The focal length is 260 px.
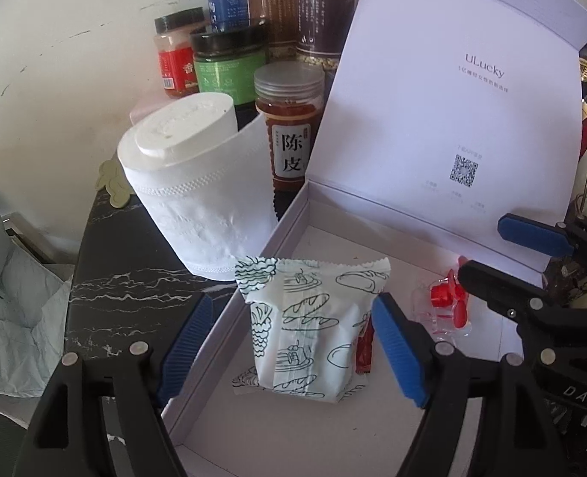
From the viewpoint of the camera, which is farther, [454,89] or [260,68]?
[260,68]

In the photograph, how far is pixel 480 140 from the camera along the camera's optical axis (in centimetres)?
14.5

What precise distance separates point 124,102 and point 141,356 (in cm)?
38.9

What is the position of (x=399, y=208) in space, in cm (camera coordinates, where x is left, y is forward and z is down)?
(-7.7, 18.0, -2.1)

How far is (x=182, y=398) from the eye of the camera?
0.120 metres

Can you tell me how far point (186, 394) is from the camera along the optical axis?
0.124m

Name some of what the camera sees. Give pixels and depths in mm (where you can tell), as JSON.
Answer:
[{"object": "white paper roll", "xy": [199, 188], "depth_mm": 126}, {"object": "dark marble counter", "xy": [126, 274], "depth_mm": 214}, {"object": "white snack packet", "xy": [301, 334], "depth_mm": 141}, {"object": "open lavender box", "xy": [301, 454]}, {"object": "grey-green padded garment", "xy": [6, 304]}, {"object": "small red sachet", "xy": [366, 351], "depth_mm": 171}]

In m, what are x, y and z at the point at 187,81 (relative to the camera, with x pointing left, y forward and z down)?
(0.122, 0.243, -0.177)

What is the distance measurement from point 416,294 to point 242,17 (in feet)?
1.053

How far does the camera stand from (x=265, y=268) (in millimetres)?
147

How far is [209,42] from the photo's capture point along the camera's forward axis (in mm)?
164

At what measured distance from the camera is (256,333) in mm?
146

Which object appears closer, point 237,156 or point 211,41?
point 237,156

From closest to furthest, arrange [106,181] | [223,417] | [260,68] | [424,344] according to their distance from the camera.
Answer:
[424,344]
[223,417]
[260,68]
[106,181]

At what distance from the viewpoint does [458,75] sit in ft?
0.453

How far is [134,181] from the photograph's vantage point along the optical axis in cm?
11.8

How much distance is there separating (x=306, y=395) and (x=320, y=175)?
15.3 centimetres

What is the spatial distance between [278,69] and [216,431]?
287 millimetres
